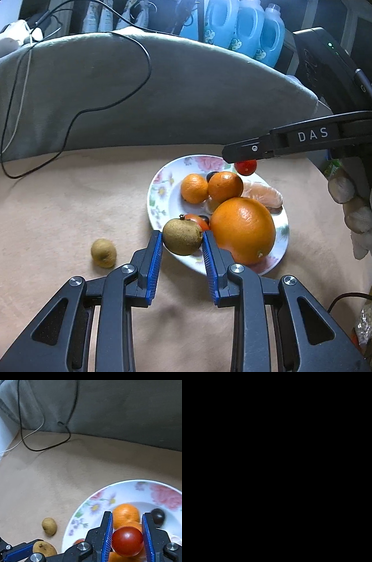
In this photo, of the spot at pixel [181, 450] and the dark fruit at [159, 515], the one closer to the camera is the dark fruit at [159, 515].
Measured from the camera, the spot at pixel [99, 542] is 81 millimetres away.
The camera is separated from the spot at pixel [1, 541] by 168 millimetres.
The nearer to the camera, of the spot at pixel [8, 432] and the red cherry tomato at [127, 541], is the red cherry tomato at [127, 541].
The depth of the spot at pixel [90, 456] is 286 millimetres.
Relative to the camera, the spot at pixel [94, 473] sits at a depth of 260 millimetres.
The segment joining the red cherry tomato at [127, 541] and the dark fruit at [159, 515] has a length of 74 millimetres.
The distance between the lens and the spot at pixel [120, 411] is 210 millimetres.
